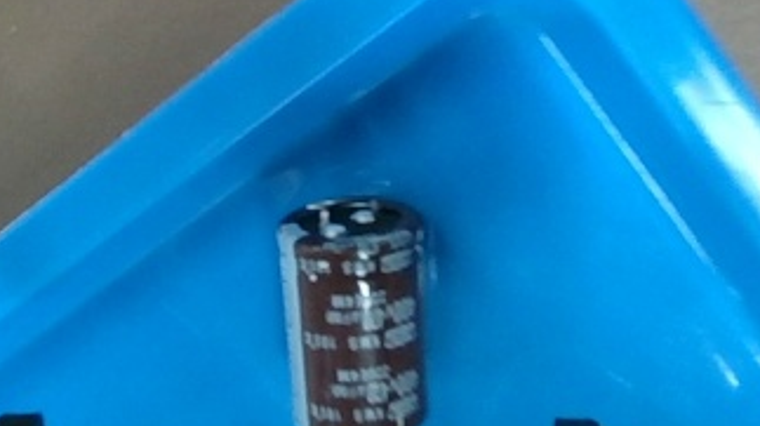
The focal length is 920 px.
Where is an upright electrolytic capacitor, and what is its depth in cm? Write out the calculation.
Position in the image: (354, 321)
Edges: (289, 325), (423, 323)
Apparent size = sqrt((423 - 289)^2 + (325 - 323)^2) = 134 px
True size: about 2.7 cm
Depth = focal length * true size / apparent size = 920 * 2.7 / 134 = 18.5 cm
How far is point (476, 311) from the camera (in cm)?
20.7
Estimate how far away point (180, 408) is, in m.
0.224
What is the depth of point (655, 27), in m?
0.157
